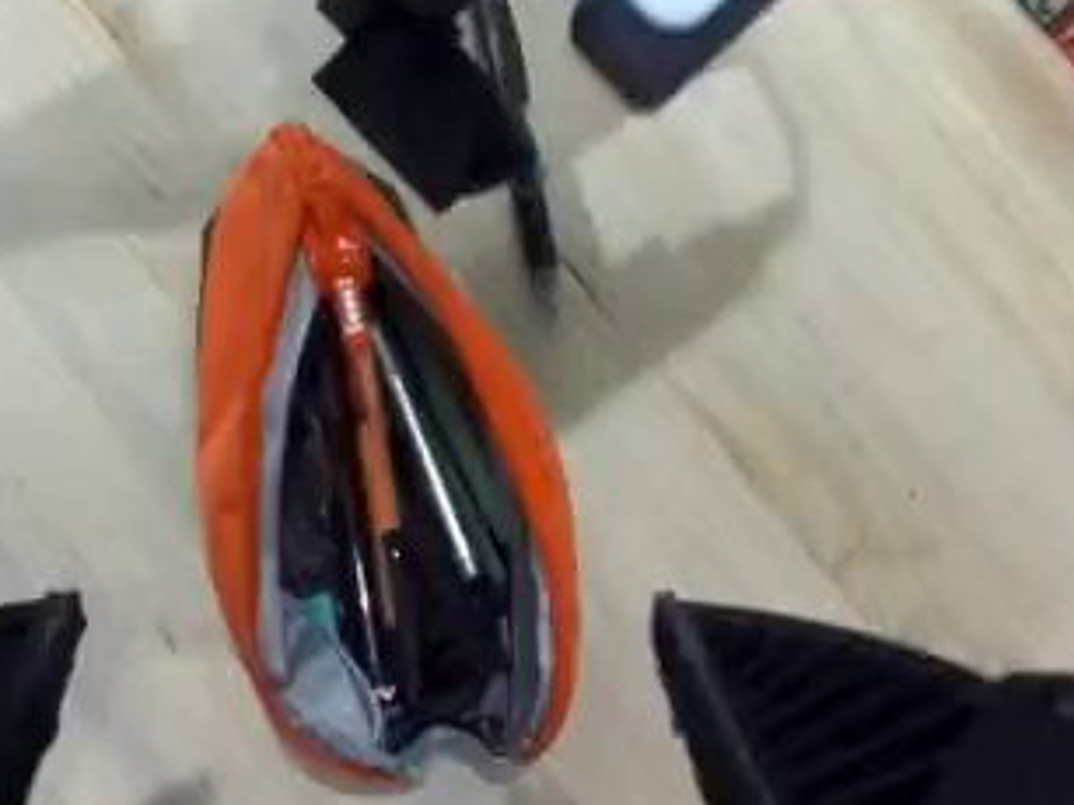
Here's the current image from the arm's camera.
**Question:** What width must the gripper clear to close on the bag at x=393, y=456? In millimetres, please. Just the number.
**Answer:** 113

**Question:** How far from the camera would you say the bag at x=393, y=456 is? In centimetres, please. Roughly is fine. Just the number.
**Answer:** 44

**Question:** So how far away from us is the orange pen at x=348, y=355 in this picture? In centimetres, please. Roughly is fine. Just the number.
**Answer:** 41

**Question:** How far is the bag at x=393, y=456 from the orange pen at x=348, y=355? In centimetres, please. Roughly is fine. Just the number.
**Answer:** 5

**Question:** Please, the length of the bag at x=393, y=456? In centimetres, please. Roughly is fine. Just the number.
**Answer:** 20

